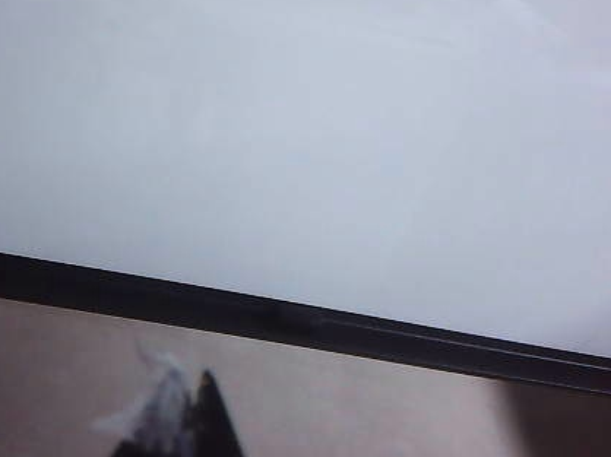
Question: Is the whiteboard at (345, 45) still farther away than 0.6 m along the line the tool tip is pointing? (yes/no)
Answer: No

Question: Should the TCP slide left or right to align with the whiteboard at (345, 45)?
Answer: Right

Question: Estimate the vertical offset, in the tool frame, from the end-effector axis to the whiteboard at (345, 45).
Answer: 0.067 m down

